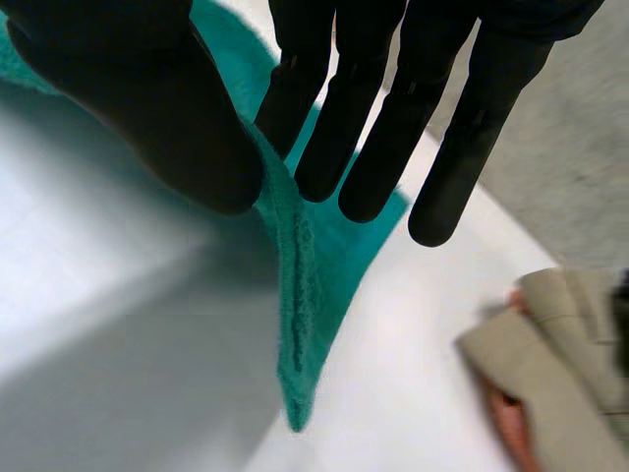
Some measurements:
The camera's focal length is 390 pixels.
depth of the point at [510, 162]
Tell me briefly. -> The distance between the lens and the point at [510, 162] is 582 mm.
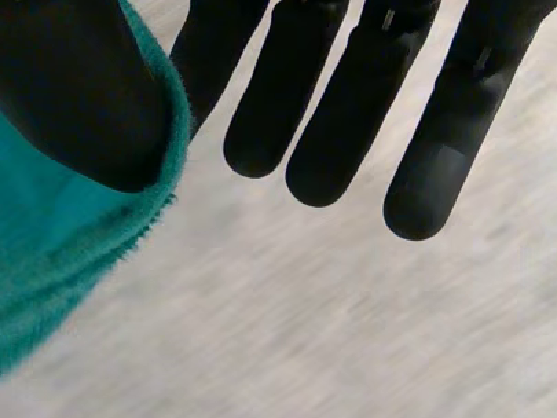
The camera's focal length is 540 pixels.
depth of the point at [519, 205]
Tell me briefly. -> The distance between the lens and the point at [519, 205] is 531 mm.
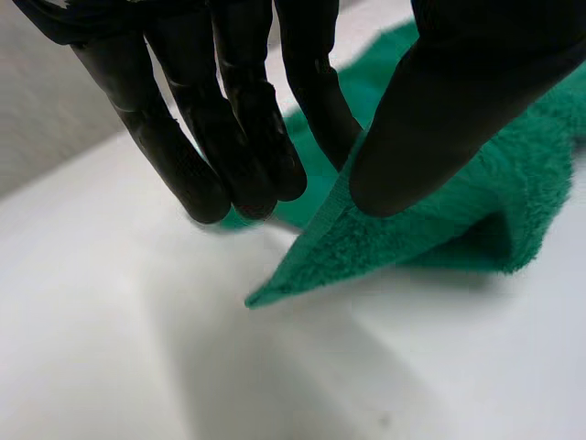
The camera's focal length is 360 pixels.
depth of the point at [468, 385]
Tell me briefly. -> The distance between the lens and the point at [468, 385] is 177 mm.
